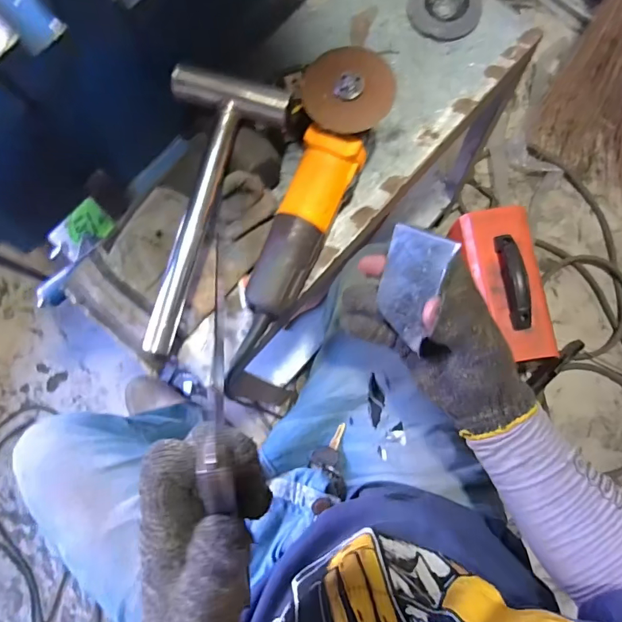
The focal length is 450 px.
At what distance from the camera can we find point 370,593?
1.036 feet

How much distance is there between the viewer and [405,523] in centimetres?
40.2

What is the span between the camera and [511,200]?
1.085 meters

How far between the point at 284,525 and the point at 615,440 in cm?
84.9

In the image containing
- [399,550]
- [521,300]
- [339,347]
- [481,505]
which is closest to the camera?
[399,550]

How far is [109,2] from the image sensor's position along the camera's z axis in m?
0.400

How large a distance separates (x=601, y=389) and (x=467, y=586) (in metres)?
0.847

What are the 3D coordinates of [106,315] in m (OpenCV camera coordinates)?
(-0.227, 0.007, 0.516)

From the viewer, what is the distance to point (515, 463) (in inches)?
13.82

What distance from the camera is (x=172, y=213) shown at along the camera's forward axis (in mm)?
512

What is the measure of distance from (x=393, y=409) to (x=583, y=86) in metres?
0.990

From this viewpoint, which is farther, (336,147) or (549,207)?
(549,207)

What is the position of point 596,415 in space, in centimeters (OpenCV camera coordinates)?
(63.7, 23.5, 96.4)

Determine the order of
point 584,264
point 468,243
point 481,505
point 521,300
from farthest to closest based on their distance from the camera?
1. point 584,264
2. point 468,243
3. point 521,300
4. point 481,505

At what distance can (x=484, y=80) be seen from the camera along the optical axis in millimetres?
562

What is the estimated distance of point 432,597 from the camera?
12.60 inches

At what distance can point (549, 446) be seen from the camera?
343 millimetres

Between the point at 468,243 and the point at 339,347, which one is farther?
the point at 468,243

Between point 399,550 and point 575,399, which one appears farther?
point 575,399

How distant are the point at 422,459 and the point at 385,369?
0.347 ft

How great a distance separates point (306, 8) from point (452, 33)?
0.635 ft

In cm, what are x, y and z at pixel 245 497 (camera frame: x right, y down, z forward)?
(-4.2, 12.2, 29.0)

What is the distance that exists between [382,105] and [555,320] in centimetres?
77.7
